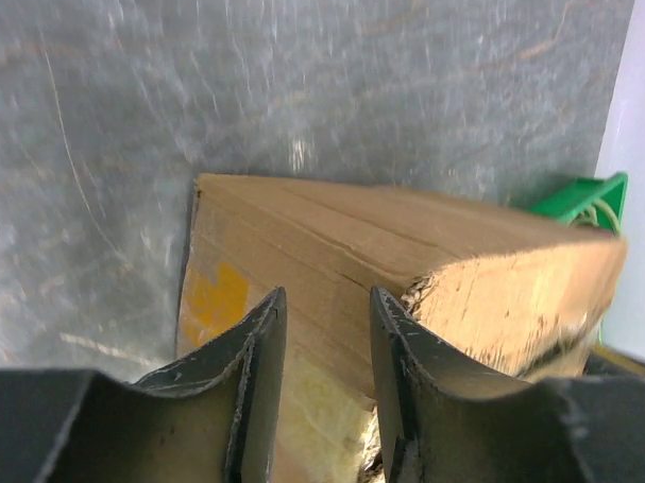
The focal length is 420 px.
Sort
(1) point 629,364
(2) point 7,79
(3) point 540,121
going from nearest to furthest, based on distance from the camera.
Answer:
1. (2) point 7,79
2. (1) point 629,364
3. (3) point 540,121

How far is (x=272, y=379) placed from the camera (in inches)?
4.41

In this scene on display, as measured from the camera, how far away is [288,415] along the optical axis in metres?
0.198

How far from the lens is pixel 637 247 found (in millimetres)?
671

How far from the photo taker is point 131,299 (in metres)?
0.267

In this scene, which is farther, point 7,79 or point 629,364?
point 629,364

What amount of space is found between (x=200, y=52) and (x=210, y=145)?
0.183ft

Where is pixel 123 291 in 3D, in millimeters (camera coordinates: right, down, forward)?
(-125, 31, 263)

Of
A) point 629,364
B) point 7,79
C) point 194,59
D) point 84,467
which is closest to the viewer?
point 84,467

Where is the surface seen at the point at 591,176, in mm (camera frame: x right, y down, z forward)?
(438, -106, 662)

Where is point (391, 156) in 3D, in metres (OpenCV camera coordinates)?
(0.062, -0.077, 0.375)

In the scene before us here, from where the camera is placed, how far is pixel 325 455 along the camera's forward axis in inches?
7.12

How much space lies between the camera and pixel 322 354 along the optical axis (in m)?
0.183

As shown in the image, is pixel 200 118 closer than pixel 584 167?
Yes

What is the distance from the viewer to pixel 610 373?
298mm

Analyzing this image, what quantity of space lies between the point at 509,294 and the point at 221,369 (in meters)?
0.179

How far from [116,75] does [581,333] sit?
1.185ft

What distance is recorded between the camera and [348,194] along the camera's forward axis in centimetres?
29.1

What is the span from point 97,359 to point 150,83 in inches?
6.79

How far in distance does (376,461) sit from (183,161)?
0.666ft

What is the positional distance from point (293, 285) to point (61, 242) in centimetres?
13.9

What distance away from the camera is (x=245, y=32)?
0.878ft

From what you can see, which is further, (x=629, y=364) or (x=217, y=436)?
(x=629, y=364)
